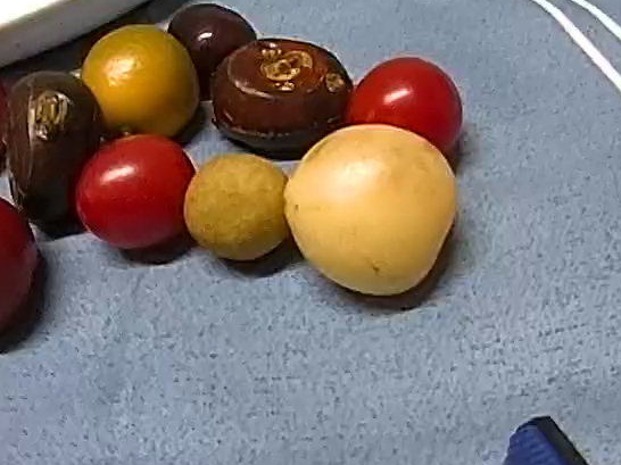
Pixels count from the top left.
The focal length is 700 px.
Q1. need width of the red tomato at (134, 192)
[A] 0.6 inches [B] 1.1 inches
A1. [B]

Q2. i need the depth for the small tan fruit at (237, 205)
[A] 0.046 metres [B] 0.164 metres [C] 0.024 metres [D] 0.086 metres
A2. [B]

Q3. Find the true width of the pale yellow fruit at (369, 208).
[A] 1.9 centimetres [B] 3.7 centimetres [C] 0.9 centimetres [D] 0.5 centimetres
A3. [B]

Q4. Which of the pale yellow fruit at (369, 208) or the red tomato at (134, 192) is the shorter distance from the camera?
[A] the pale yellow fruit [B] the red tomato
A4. [A]

